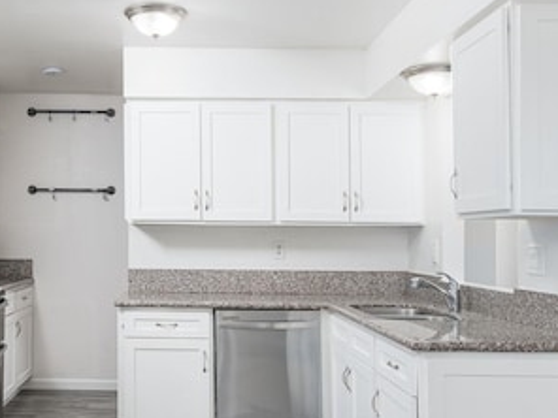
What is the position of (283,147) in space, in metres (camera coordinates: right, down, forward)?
(0.02, -0.38, 4.54)

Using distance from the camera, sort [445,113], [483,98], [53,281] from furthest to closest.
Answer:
[53,281], [445,113], [483,98]

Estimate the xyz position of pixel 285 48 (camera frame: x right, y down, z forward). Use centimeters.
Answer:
(3, -99, 452)

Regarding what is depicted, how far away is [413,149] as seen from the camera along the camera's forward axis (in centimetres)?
467

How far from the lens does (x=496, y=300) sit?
11.5ft

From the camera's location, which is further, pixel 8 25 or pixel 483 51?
pixel 8 25

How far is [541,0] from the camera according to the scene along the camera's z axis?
2.74 metres

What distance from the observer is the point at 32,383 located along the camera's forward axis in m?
5.55

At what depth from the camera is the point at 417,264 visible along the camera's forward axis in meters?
4.77

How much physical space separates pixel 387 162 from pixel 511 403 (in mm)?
2204

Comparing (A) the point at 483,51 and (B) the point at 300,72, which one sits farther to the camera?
(B) the point at 300,72

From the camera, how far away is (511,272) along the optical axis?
3485 mm

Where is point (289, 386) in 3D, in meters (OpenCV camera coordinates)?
(0.05, 1.01, 4.11)

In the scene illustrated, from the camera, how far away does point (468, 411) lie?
2657mm

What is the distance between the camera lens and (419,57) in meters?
3.65

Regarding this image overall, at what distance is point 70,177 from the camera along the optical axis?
5662 mm

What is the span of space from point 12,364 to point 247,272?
1.80 meters

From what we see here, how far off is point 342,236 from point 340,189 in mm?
428

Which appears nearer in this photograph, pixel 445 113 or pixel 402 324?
pixel 402 324

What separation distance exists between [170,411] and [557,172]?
2421 mm

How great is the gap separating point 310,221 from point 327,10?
133 cm

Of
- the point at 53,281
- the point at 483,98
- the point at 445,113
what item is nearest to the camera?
the point at 483,98

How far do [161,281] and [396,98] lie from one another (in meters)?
1.88
